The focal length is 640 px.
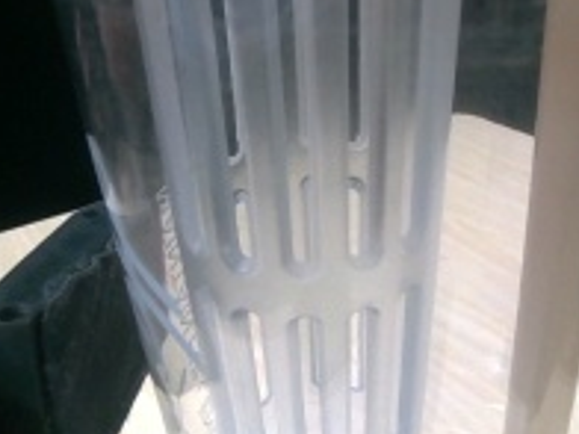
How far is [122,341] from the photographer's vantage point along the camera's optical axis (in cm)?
8.6

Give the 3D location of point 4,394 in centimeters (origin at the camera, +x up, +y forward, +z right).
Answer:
(-1.8, 7.1, -3.0)

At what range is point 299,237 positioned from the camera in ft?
0.224

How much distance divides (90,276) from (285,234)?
0.025 m

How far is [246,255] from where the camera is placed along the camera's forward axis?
0.229 feet

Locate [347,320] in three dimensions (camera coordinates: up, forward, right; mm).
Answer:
(-11, 72, 7)

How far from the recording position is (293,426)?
0.079 metres

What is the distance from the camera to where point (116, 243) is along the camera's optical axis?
0.082 metres

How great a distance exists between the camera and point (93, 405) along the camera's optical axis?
3.16 inches

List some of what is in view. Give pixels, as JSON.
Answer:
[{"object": "jug", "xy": [338, 125]}]

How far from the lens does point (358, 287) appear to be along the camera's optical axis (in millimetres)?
70

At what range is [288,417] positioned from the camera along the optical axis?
7.8 centimetres

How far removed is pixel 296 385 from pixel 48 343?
2.7cm

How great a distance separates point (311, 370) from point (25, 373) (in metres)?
0.030
